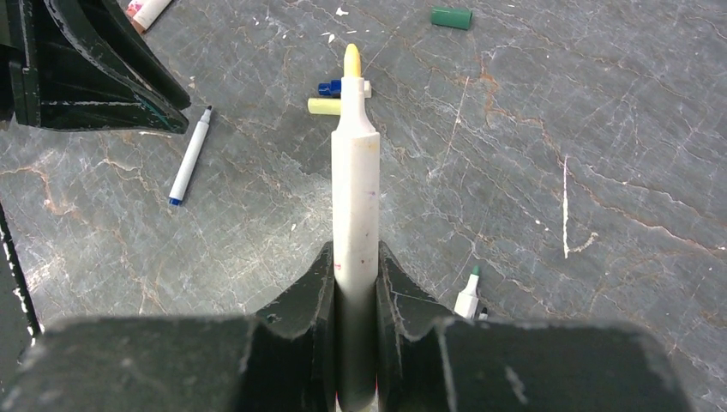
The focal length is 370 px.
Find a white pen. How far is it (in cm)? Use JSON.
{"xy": [203, 124], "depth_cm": 30.6}
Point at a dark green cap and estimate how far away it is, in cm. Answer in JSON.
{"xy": [458, 21], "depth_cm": 27.8}
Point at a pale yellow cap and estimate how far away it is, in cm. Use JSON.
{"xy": [321, 106], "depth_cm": 28.5}
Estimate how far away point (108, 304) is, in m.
0.293
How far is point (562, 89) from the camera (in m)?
0.259
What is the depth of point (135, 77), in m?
0.210
